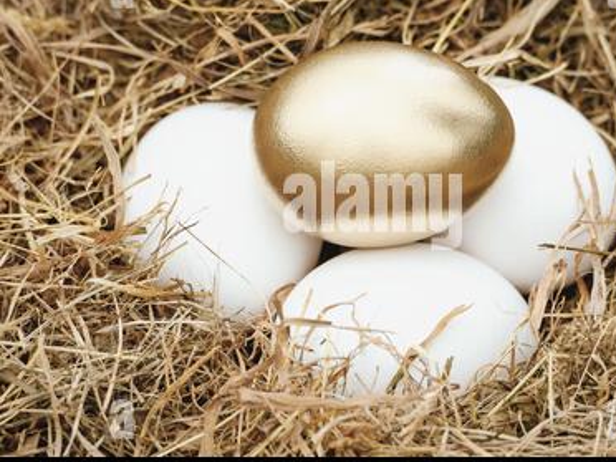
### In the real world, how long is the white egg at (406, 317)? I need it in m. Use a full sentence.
The estimate for the length of the white egg at (406, 317) is 0.054 m.

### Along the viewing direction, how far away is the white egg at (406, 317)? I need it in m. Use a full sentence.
The image puts the white egg at (406, 317) at a depth of 0.347 m.

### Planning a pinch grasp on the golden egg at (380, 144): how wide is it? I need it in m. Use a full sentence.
Width-wise, the golden egg at (380, 144) comes in at 0.045 m.

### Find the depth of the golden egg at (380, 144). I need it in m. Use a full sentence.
The z-distance from the camera to the golden egg at (380, 144) is 0.346 m.

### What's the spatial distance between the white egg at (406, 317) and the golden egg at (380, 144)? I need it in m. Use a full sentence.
The distance of the white egg at (406, 317) from the golden egg at (380, 144) is about 0.039 m.

